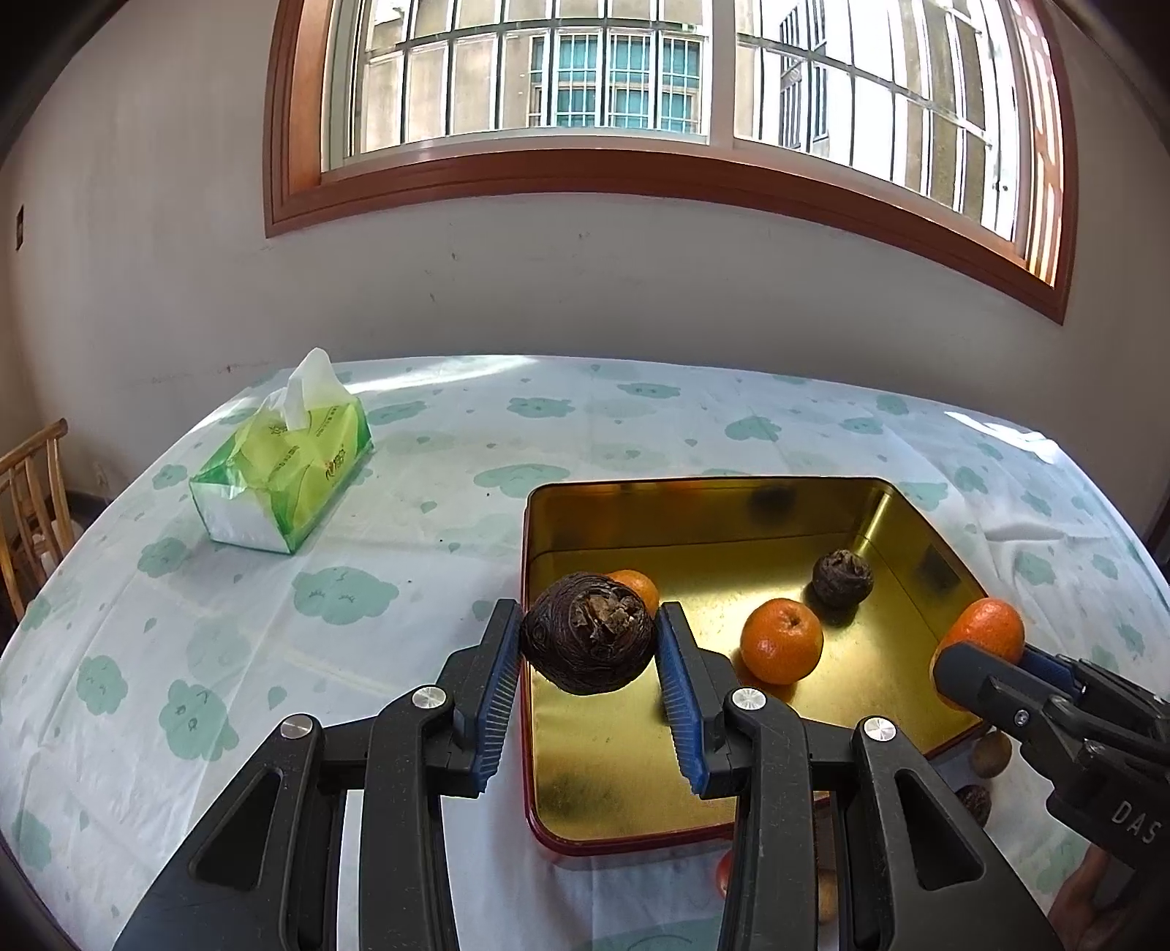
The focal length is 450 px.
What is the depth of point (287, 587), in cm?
22.4
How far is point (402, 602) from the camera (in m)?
0.23
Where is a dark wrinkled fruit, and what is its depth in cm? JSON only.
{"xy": [843, 577], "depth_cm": 21.9}
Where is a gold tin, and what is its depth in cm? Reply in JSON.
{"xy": [730, 512], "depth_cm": 25.7}
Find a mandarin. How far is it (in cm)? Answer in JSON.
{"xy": [780, 640], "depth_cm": 17.8}
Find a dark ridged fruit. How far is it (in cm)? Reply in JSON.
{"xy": [589, 640], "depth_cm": 10.6}
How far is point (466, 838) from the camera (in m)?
0.13
